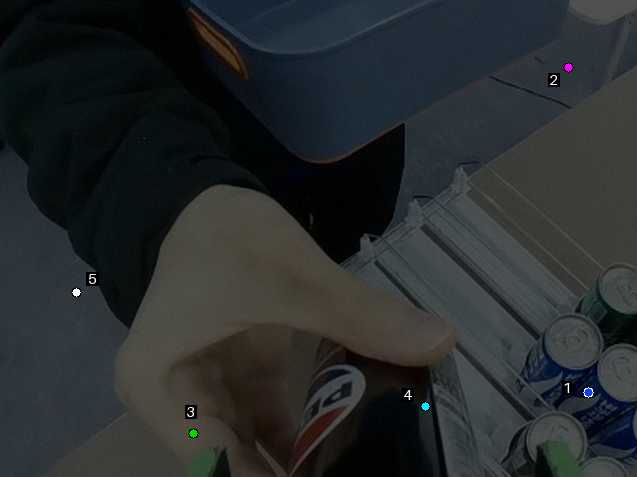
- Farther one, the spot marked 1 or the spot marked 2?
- The spot marked 2
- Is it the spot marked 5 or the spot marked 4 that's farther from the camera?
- The spot marked 5
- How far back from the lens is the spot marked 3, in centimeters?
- 20.3cm
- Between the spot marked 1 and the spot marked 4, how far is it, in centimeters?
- 37.4cm
